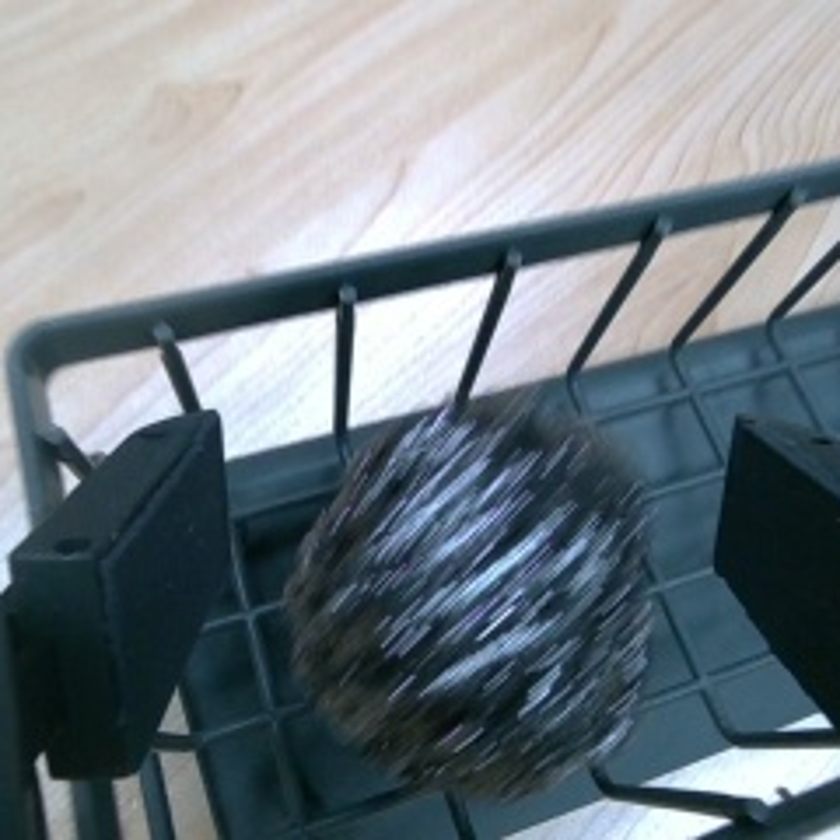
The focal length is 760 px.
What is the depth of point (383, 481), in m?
0.11
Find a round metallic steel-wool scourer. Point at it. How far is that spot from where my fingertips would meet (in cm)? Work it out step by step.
Where the fingertips would meet: pixel (471, 464), depth ≈ 11.2 cm
Round metallic steel-wool scourer: pixel (467, 596), depth ≈ 10.1 cm
Ahead = object depth - fingertip depth = 10.1 - 11.2 = -1.1 cm
Right of the fingertips ≈ -0.2 cm
Down from the fingertips ≈ 1.7 cm
Straight-line distance = sqrt(ahead^2 + right^2 + down^2) = sqrt((-1.1)^2 + (-0.2)^2 + 1.7^2) = 2.0 cm
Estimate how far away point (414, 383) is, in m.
0.22
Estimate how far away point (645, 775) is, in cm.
17.3
